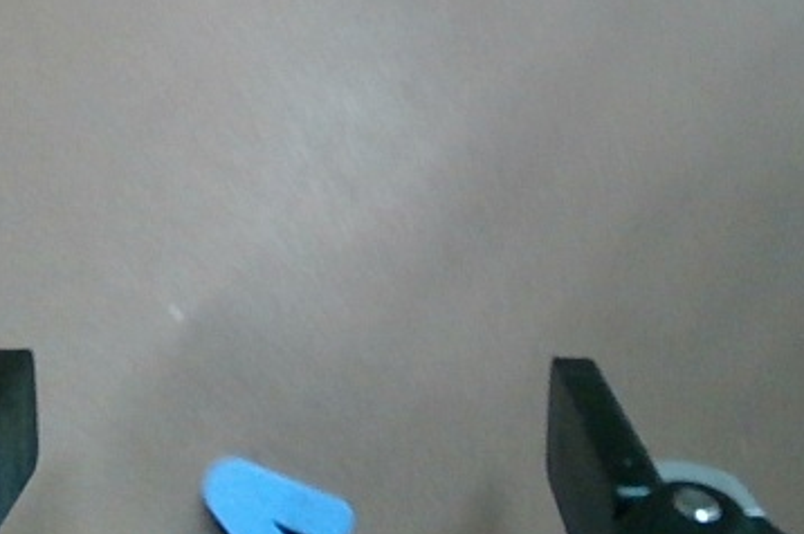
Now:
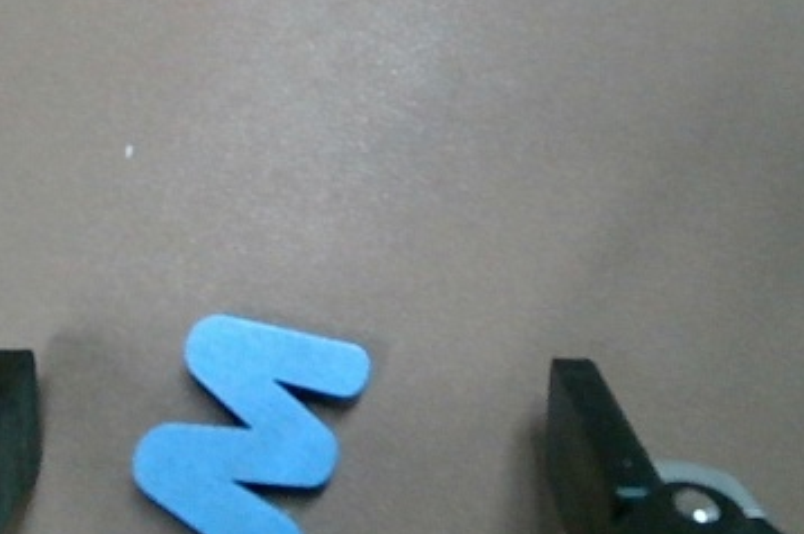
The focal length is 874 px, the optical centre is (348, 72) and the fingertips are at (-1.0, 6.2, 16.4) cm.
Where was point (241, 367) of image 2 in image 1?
[248, 504]
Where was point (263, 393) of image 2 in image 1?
[264, 532]
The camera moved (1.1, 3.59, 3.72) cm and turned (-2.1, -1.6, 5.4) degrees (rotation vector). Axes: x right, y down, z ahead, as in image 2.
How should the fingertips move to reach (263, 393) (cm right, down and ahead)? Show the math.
Same point in image 1: (264, 532)
Lens distortion: small
Corrected for the turn = (264, 532) rotated by (2.1, 1.6, -5.4) degrees = (331, 496)
Parallax in y = 496 − 393 = 103 px
Pixels from centre = 496 − 72 = 424 px
Depth = (focal length × move down − pixels from centre × move ahead) ÷ parallax = (874 × 3.59 − 424 × 3.72) ÷ 103 = (3137.66 − 1577.28) ÷ 103 = 1560.38 ÷ 103 = 15.1 cm
Right of the camera = (x − centre x) × depth ÷ focal length = (263 − 348) × 15.1 ÷ 874 = -1.5 cm
Down from the camera = (y − centre y) × depth ÷ focal length = (393 − 72) × 15.1 ÷ 874 = 5.5 cm
Offset = (right, down, depth) − fingertips = (-1.5, 5.5, 15.1) − (-1.0, 6.2, 16.4) = (-0.5, -0.7, -1.3) cm
Between the fingers? yes
